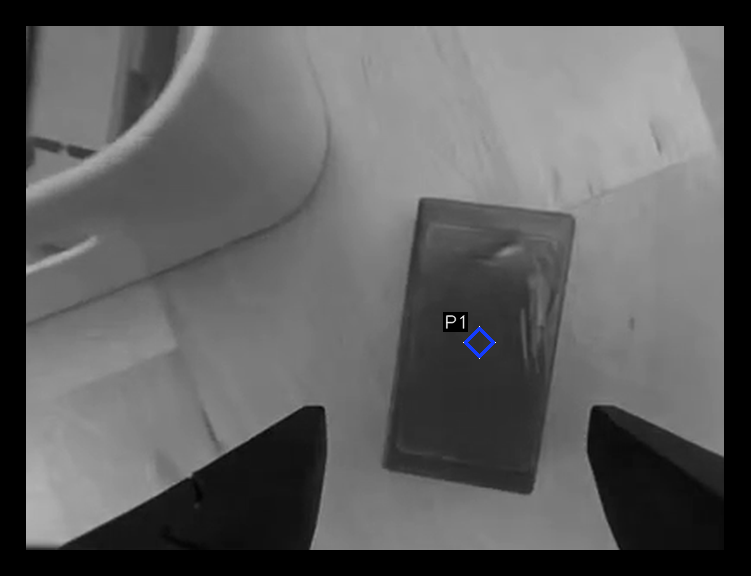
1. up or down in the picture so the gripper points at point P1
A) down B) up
B) up
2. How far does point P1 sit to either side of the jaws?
right 0.3 cm
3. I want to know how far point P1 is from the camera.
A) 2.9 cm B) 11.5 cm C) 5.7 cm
B) 11.5 cm
